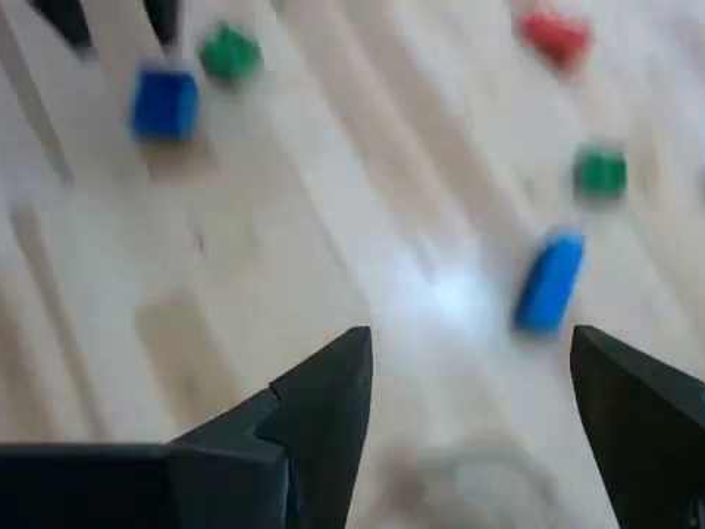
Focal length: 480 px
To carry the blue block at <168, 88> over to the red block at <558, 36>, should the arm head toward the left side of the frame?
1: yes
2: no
2: no
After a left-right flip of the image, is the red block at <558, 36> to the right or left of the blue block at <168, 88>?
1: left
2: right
1: left
